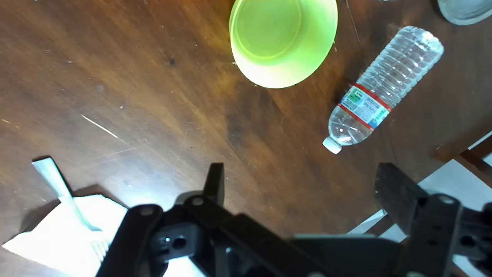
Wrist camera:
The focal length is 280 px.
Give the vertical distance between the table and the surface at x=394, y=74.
It's 0.059 m up.
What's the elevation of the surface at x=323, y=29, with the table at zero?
It's 0.044 m up.
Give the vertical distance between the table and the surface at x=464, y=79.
Its height is 0.000 m.
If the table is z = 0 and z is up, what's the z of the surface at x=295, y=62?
It's 0.024 m up.
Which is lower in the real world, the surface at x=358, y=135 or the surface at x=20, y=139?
It's the surface at x=20, y=139.
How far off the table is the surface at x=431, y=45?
It's 0.070 m up.
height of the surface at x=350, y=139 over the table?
Its height is 0.063 m.
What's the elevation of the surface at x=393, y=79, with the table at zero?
It's 0.060 m up.
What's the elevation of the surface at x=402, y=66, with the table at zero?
Its height is 0.061 m.
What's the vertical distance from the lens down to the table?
It's 0.321 m up.
